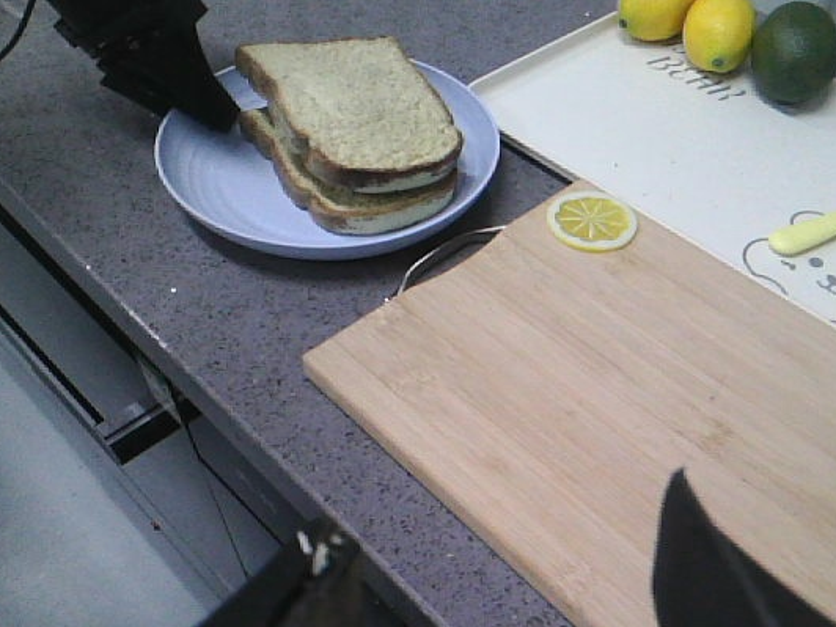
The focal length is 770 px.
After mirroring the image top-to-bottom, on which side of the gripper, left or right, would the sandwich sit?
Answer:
left
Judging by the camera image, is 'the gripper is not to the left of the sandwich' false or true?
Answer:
true
